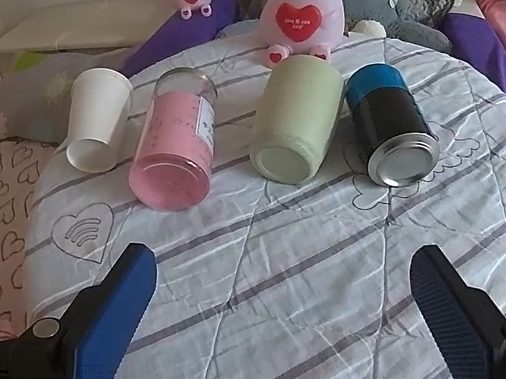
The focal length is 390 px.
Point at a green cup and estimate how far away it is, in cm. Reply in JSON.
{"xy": [300, 101], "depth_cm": 33.2}
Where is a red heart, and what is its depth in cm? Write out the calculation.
Pixel: (296, 22)
Endpoints: (276, 21), (320, 24)
Size in pixels = sqrt((320 - 276)^2 + (24 - 21)^2) = 44 px
Physical size: about 5.7 cm
Distance = focal length * physical size / size in pixels = 390 * 5.7 / 44 = 50.5 cm
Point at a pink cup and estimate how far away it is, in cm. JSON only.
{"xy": [172, 162], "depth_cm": 29.1}
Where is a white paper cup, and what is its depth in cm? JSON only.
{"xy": [100, 92], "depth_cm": 35.9}
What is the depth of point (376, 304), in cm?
25.0
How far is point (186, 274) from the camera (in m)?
0.275
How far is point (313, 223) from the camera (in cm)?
30.8
